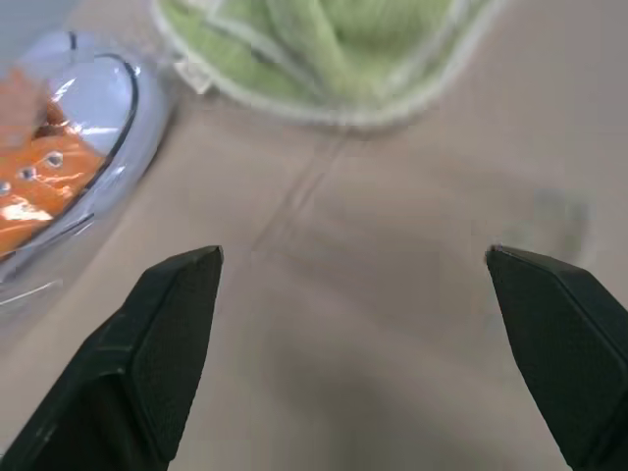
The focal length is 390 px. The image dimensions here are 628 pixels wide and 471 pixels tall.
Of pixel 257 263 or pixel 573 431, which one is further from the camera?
pixel 257 263

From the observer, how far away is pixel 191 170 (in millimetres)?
224

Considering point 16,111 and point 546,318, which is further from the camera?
point 16,111

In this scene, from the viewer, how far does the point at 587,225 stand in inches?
5.25

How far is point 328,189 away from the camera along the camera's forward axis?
0.185 m

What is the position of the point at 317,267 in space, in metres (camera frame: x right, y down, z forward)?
(0.002, 0.013, 0.170)

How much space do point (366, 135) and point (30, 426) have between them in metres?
0.165

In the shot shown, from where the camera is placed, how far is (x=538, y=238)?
0.446 ft

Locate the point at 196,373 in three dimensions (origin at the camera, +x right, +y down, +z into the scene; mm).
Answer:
(-24, 28, 80)

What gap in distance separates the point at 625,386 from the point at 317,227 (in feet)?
0.441

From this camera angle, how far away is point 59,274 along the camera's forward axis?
0.217 meters

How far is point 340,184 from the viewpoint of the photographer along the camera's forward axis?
7.23 inches

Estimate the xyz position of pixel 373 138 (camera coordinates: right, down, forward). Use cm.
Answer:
(2.8, -4.6, 18.3)

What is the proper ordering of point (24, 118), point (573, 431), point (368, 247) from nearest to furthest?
1. point (573, 431)
2. point (368, 247)
3. point (24, 118)

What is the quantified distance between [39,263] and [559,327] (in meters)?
0.237

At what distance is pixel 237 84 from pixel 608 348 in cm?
20.0

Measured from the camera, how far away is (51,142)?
20.2cm

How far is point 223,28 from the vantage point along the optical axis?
0.194 m

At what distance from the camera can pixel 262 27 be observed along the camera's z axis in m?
0.185

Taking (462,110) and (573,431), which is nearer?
(573,431)

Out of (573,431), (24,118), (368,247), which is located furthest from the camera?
(24,118)

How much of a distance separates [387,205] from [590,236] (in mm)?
75

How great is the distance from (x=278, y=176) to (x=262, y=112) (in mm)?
41
